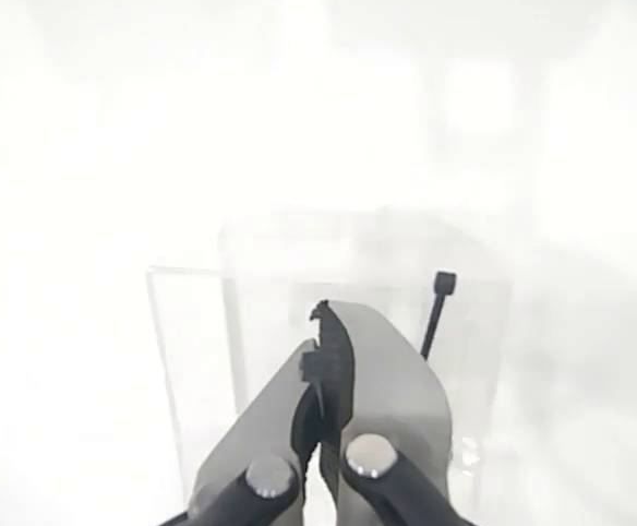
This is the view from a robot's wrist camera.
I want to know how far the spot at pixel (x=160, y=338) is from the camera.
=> I'd estimate 18.7 centimeters.
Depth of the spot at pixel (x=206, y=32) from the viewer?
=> I'd say 15.3 centimeters.
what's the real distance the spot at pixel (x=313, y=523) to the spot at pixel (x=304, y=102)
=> Around 16.6 centimeters.
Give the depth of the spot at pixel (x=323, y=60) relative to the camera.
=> Estimated at 14.9 centimeters.
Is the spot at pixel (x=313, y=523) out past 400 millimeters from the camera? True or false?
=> false
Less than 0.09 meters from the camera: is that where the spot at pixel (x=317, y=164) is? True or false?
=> false
